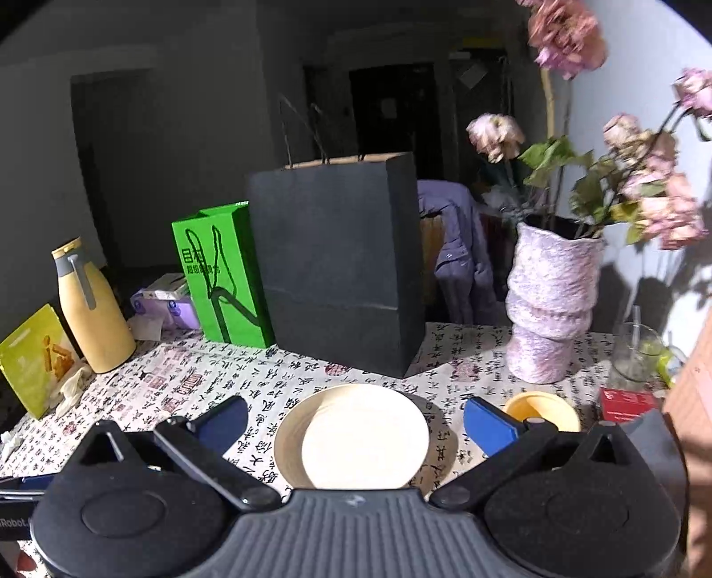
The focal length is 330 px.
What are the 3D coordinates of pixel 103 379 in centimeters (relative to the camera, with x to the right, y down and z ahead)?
(-60.3, 13.7, 60.8)

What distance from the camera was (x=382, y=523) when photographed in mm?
49

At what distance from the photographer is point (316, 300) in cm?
52.6

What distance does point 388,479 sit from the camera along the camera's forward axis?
0.37m

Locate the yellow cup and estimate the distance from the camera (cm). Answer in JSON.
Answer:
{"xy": [541, 407], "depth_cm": 35.5}

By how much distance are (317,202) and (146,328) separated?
592mm

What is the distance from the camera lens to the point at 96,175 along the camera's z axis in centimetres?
215.8

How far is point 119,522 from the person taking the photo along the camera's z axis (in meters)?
0.04

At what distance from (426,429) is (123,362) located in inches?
27.69

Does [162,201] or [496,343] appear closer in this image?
[496,343]

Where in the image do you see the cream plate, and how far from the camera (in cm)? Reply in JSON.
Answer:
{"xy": [356, 438], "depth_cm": 43.5}

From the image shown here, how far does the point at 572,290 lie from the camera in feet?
1.20

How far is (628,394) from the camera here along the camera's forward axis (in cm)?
36.0

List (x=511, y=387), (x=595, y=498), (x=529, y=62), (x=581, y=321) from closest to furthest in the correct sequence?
(x=595, y=498) → (x=581, y=321) → (x=511, y=387) → (x=529, y=62)

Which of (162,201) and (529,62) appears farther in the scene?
(162,201)

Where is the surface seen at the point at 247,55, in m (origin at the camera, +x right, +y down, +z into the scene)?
(-0.945, -2.291, 2.045)

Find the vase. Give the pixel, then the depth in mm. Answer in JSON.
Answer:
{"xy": [552, 307], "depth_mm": 385}

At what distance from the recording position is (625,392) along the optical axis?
36.6cm

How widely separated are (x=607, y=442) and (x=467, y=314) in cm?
117.1

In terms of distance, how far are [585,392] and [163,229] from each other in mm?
3724
